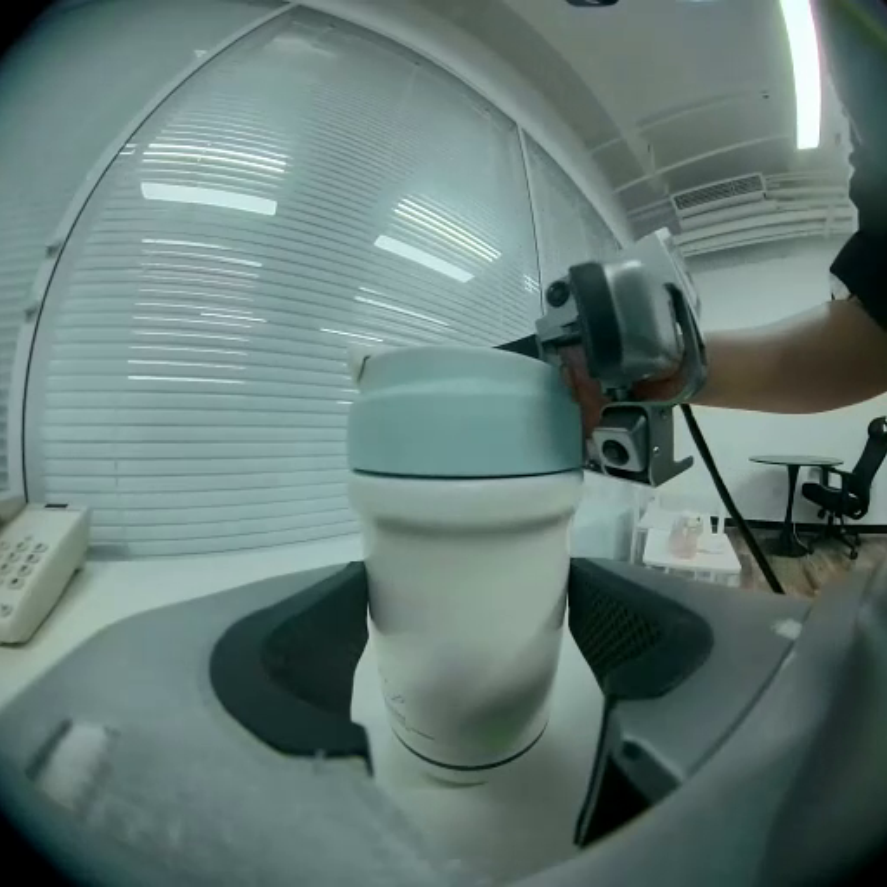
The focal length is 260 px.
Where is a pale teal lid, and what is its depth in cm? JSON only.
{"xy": [466, 411], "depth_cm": 6.0}
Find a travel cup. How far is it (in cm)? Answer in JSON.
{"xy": [466, 518], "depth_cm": 5.9}
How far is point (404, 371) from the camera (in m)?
0.066
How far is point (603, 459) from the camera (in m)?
0.152
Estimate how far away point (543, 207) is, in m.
0.827
